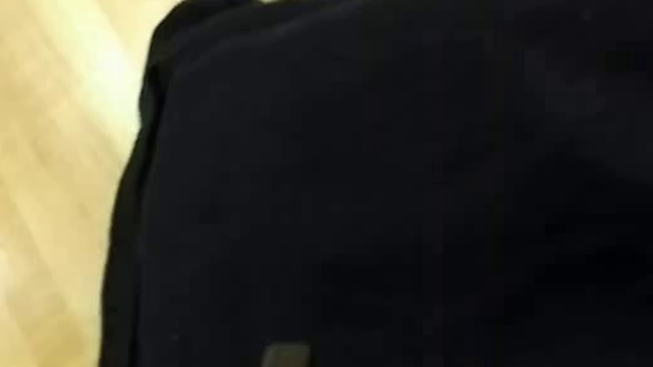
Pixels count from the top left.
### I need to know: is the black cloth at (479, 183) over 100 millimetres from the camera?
Yes.

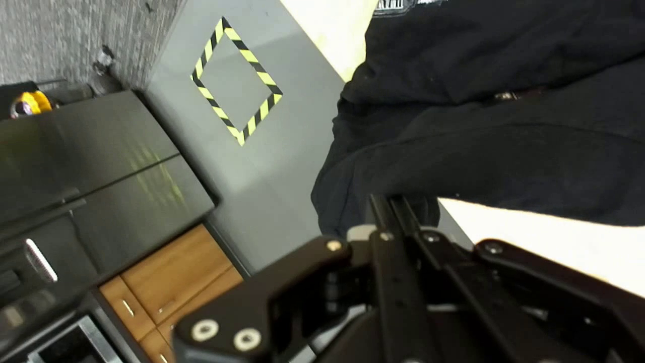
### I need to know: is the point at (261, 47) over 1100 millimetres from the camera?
Yes.

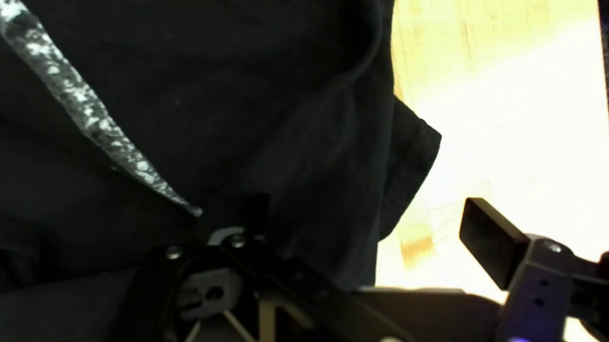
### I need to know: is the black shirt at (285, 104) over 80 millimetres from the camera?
Yes.

